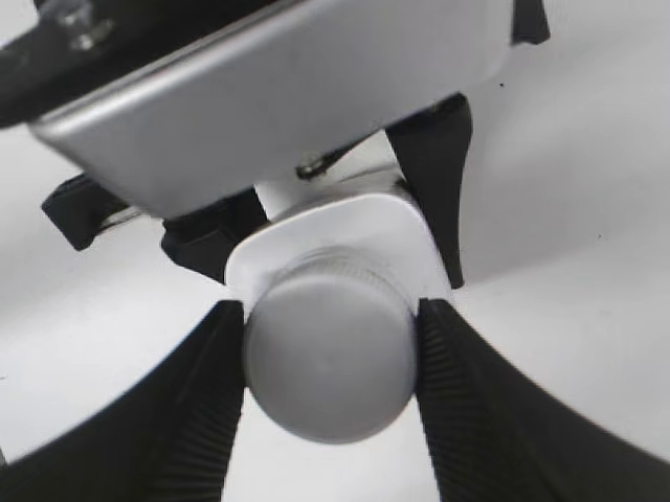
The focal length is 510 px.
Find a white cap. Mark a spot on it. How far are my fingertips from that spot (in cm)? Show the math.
Where the fingertips would meet: at (332, 339), depth: about 12.1 cm
White cap: at (330, 361), depth: about 10.0 cm
Ahead = object depth - fingertip depth = 10.0 - 12.1 = -2.1 cm
Right of the fingertips: about 0.0 cm
Down from the fingertips: about 0.0 cm
Total distance = sqrt(ahead^2 + right^2 + down^2) = sqrt((-2.1)^2 + 0.0^2 + 0.0^2) = 2.1 cm
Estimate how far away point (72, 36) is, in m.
0.066
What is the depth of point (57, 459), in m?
0.064
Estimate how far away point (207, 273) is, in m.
0.153
